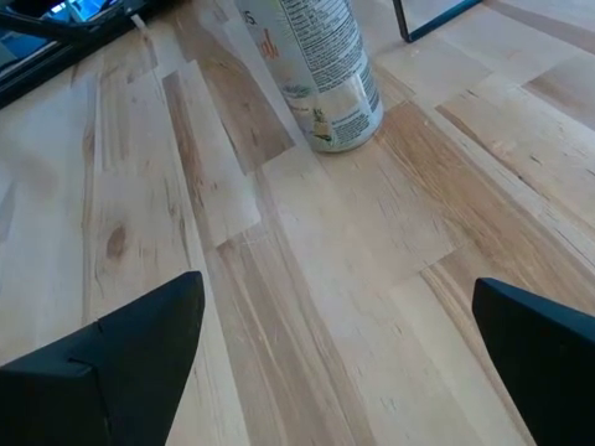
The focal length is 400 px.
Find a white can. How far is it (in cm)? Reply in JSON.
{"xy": [304, 30], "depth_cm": 20.1}
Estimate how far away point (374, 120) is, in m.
0.258
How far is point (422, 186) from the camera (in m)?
0.226
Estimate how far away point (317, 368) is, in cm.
18.6
